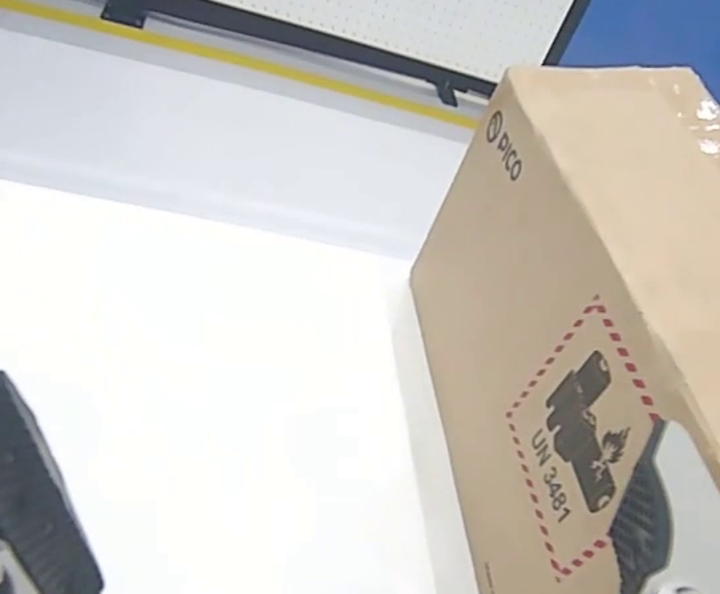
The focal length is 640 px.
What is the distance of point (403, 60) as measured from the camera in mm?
2435

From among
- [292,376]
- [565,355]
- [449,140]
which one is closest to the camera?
[565,355]

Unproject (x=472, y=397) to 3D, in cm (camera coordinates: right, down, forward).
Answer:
(6.4, 5.7, 36.2)

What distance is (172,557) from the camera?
27.9 centimetres

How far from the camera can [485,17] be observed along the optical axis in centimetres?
236.7

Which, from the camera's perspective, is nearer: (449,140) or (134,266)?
(134,266)

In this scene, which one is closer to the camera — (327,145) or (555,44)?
(327,145)

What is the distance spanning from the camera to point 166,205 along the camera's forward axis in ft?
5.13

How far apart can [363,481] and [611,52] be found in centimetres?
251.9

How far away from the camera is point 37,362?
33.7 cm

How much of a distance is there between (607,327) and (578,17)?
7.981 ft

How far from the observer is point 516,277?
338 millimetres

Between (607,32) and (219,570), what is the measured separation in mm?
2573

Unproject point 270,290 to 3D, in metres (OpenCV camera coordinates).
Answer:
(-0.061, -0.004, 0.440)

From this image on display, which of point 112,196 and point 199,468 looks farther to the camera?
point 112,196

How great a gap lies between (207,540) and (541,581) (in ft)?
0.51

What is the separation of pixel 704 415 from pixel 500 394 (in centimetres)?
13.0

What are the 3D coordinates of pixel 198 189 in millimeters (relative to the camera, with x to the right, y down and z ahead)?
(-409, -272, 1650)

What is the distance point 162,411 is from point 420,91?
2.39m

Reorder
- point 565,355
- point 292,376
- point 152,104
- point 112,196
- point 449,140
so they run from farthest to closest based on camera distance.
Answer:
point 449,140, point 152,104, point 112,196, point 292,376, point 565,355

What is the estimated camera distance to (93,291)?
389 millimetres

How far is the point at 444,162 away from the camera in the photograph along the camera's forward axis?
219.4cm

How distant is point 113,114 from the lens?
1787 mm
